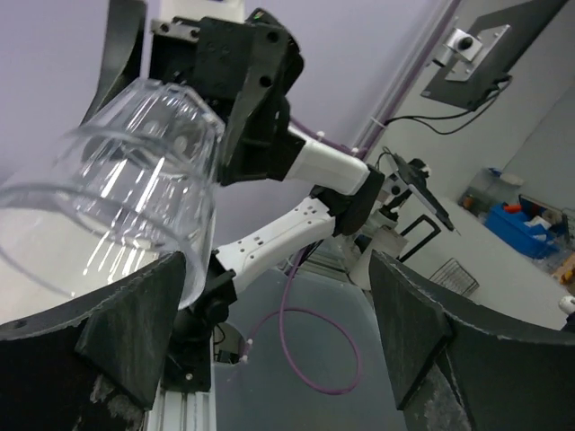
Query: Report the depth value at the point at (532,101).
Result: 94.0 inches
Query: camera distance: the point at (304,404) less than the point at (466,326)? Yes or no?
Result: no
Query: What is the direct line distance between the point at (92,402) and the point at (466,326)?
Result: 3.6 inches
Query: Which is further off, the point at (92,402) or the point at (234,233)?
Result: the point at (234,233)
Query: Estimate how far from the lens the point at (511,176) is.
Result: 94.5 inches
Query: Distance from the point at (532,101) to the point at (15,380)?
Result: 118.1 inches
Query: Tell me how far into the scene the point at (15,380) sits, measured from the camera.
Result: 2.4 inches
